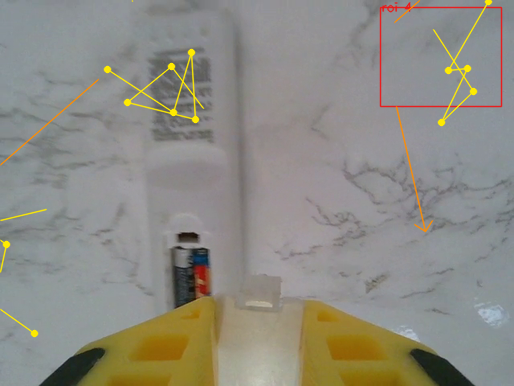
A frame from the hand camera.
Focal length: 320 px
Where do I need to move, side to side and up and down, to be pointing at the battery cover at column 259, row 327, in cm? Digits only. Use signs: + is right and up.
[+0.0, -0.8]
